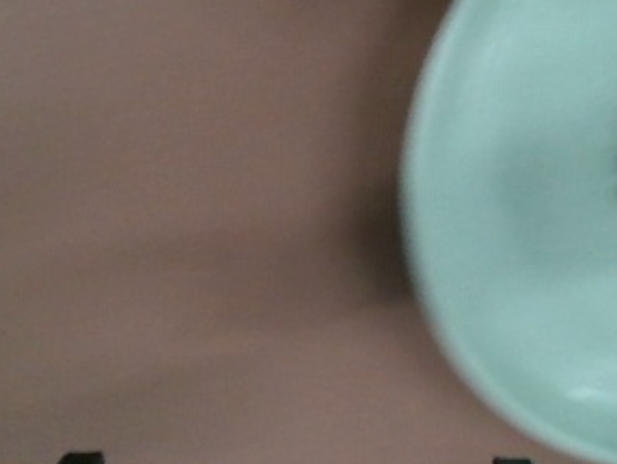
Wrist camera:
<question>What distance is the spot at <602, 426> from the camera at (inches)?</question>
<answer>approximately 10.0in</answer>
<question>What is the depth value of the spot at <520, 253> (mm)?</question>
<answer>approximately 239mm</answer>
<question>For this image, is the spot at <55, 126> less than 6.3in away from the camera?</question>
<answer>no</answer>
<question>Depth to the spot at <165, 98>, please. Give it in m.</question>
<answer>approximately 0.222m</answer>
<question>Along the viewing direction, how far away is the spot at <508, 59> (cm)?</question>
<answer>approximately 21.5cm</answer>
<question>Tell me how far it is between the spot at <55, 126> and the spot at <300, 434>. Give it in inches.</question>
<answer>approximately 4.8in</answer>
